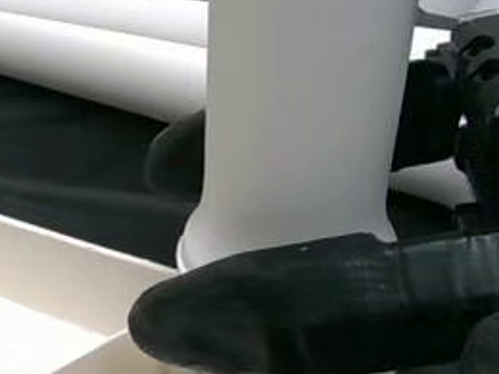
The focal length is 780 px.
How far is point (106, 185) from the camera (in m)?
0.296
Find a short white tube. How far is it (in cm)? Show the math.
Pixel: (139, 75)
Edge pixels: (15, 78), (27, 15)
Span in pixels = √((27 - 15)² + (78 - 15)²) = 64 px
Physical span ≈ 2.8 cm
Depth = focal length · physical span / span in pixels = 780 · 2.8 / 64 = 34.1 cm
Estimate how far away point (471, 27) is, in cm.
16.3
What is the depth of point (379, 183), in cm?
14.3
